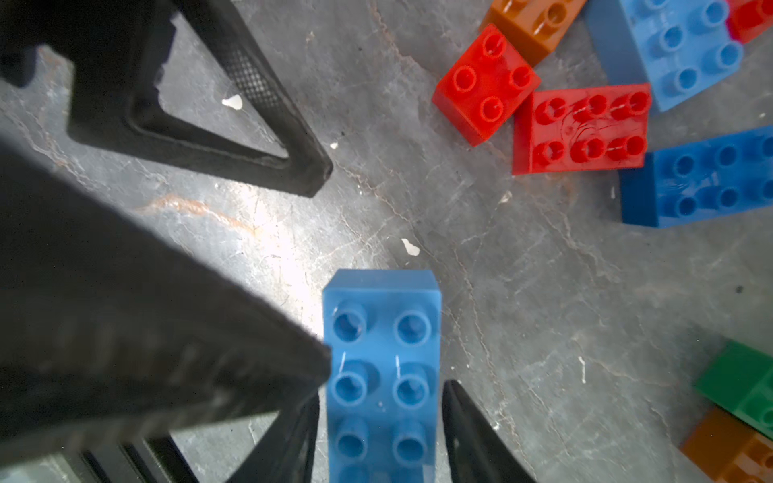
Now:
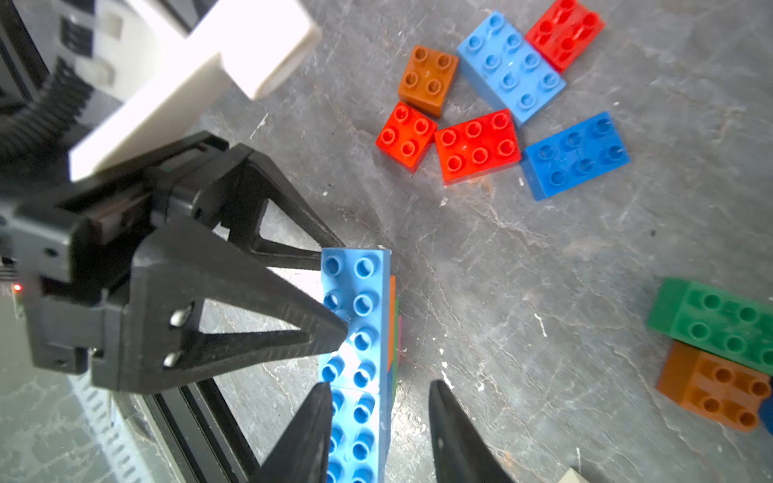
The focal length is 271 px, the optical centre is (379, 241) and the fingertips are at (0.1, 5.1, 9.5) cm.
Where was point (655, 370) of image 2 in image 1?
[685, 431]
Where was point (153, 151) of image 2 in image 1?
out of view
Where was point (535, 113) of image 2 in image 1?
[682, 102]
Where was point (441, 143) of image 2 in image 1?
[544, 112]
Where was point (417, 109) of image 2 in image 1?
[513, 45]
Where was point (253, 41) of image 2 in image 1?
out of view
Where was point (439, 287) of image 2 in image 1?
[473, 308]
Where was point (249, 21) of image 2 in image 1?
out of view
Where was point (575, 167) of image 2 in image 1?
[712, 196]
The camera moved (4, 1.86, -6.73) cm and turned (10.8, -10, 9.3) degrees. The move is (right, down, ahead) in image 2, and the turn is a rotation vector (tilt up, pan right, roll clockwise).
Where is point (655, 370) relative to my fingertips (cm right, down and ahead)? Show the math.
Same point in image 1: (685, 431)
Lens distortion: small
With the camera's turn undone = (685, 431) rotated by (-10.8, 10, -9.3) degrees = (956, 513)
Disparity in x = 956 - 655 = 301 px
Pixels from centre = 956 - 379 = 577 px
Depth = (focal length * move right - pixels from centre * move ahead) / disparity = (271 * 4 - 577 * (-6.73)) / 301 = (1084 - (-3883.21)) / 301 = 4967.21 / 301 = 16.5 cm
Right of the camera: about 16.9 cm
Down from the camera: about 7.4 cm
Offset = (right, down, depth) - fingertips = (16.9, 7.4, 16.5) - (0.1, 5.1, 9.5) = (16.8, 2.3, 7.0) cm
Would the fingertips close on that exact spot? no
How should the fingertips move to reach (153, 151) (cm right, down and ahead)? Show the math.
Same point in image 1: out of view, so can't triangulate
Depth: about 10.9 cm
Right of the camera: about -9.1 cm
Down from the camera: about -3.4 cm
Offset = (right, down, depth) - fingertips = (-9.1, -3.4, 10.9) - (0.1, 5.1, 9.5) = (-9.2, -8.5, 1.4) cm
Would the fingertips close on that exact spot? no
